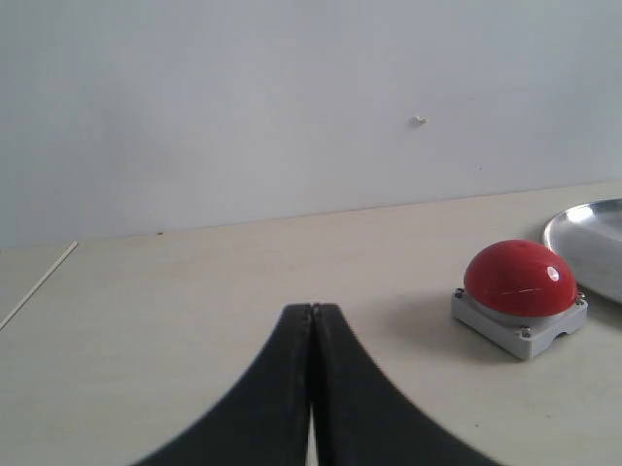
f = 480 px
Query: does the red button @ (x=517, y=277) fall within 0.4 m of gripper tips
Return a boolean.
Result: True
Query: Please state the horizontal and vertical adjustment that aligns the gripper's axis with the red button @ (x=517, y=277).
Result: Right 0.171 m, down 0.120 m
